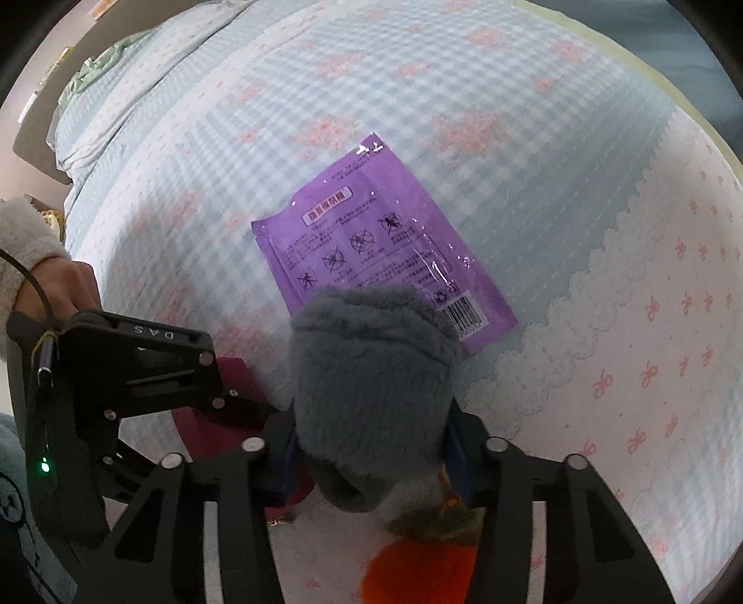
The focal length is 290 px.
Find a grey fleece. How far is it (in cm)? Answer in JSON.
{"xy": [372, 386], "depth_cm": 8.4}
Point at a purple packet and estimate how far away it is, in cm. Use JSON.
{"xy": [372, 237], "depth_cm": 14.6}
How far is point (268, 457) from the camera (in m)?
0.073
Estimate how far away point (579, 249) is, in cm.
11.7
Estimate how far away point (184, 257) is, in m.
0.186
